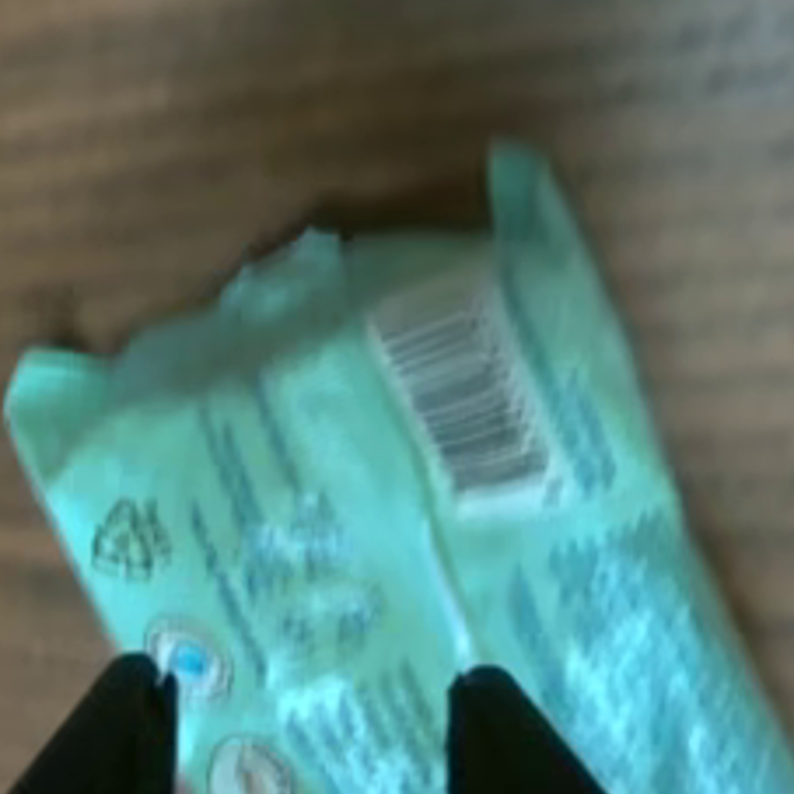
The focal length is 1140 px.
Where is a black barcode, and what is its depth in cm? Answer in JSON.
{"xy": [442, 341], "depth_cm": 13.2}
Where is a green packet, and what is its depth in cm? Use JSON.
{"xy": [397, 431], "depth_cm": 13.0}
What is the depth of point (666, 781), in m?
0.134
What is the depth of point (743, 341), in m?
0.148
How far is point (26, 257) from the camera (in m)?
0.163
